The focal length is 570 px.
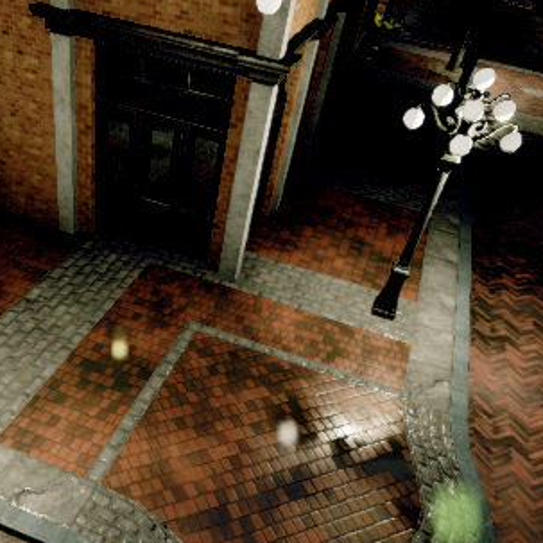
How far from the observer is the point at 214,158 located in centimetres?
935

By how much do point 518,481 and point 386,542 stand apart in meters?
2.29

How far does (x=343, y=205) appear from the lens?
43.4ft

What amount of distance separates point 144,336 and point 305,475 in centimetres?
312

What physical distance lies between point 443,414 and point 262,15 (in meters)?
5.72

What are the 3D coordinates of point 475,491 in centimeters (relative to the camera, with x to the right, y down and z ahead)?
(249, 274, 707)

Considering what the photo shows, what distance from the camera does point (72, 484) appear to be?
5.76 metres

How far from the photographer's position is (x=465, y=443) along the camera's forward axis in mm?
7670

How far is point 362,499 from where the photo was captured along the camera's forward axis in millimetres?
6657

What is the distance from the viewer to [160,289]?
924cm

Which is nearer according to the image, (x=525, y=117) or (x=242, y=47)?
(x=242, y=47)

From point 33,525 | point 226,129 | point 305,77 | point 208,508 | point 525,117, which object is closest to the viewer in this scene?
point 33,525

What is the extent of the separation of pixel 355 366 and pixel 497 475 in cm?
235

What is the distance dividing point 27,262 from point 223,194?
3.34 m

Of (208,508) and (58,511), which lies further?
(208,508)

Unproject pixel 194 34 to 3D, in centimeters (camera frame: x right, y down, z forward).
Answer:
(-110, -304, 832)

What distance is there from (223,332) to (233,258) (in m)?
1.46

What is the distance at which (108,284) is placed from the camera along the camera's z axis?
904 centimetres

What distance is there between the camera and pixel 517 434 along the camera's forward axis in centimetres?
827

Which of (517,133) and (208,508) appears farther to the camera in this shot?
(517,133)

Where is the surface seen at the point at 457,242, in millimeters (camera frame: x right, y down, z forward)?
(3698, -441, 12681)

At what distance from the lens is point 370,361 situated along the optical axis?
8797 mm

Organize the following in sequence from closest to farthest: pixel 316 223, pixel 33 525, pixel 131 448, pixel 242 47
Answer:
1. pixel 33 525
2. pixel 131 448
3. pixel 242 47
4. pixel 316 223
